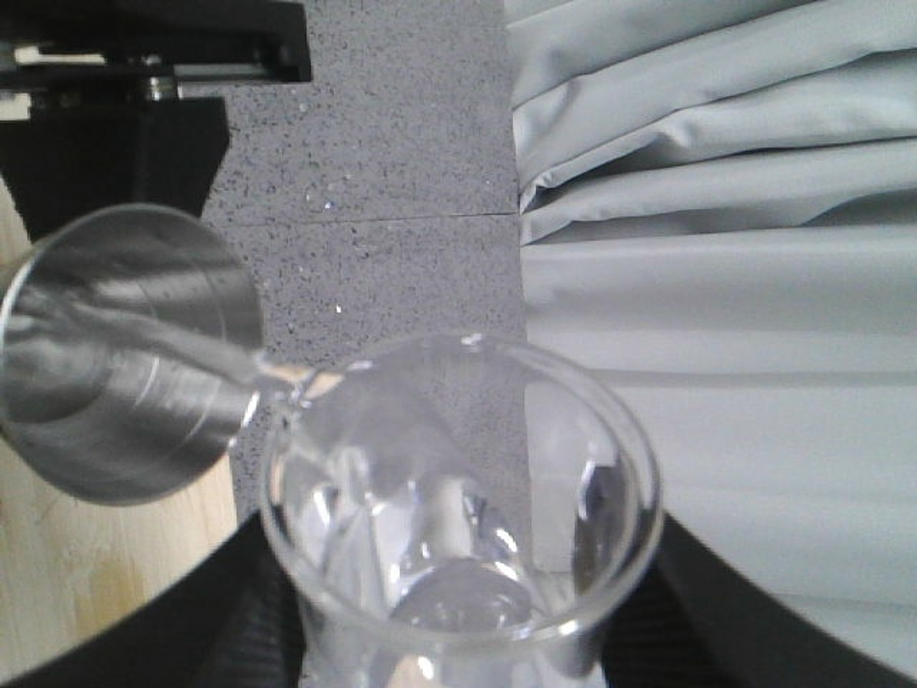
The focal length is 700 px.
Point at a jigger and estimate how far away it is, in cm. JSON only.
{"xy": [129, 359], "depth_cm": 12.8}
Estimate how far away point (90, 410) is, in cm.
12.2
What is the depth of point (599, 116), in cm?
52.5
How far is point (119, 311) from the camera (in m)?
0.123
